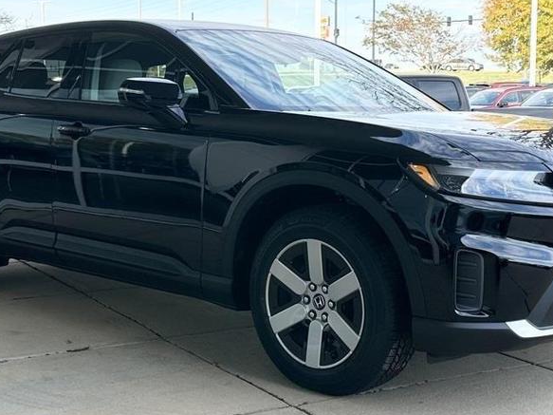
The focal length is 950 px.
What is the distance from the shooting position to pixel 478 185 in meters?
3.73

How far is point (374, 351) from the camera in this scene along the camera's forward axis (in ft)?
12.8

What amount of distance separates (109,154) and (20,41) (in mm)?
1409

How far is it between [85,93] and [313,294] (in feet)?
6.24

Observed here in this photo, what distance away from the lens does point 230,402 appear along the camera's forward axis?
411cm

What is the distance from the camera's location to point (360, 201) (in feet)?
12.8

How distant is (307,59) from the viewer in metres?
5.20

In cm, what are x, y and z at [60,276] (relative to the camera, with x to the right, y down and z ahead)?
(-152, 48, 672)

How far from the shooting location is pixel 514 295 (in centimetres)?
370

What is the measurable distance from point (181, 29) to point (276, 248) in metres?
1.43

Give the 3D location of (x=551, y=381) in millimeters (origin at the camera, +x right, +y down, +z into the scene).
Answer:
(1277, 805, 4424)

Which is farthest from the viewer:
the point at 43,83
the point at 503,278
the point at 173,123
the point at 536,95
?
the point at 536,95

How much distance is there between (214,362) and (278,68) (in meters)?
1.52

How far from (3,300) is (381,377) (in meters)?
2.92

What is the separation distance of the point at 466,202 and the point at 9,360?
2405mm

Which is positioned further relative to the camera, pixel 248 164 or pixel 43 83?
pixel 43 83

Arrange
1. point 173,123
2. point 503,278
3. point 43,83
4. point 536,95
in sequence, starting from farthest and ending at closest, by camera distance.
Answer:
point 536,95 → point 43,83 → point 173,123 → point 503,278

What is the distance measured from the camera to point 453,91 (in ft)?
35.2

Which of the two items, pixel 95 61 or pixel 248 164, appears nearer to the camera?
pixel 248 164

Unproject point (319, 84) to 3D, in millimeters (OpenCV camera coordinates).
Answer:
(224, -642, 4960)

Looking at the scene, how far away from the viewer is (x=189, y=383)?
4.37 metres

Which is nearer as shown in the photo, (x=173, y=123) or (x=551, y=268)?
(x=551, y=268)

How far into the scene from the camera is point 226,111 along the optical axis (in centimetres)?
449
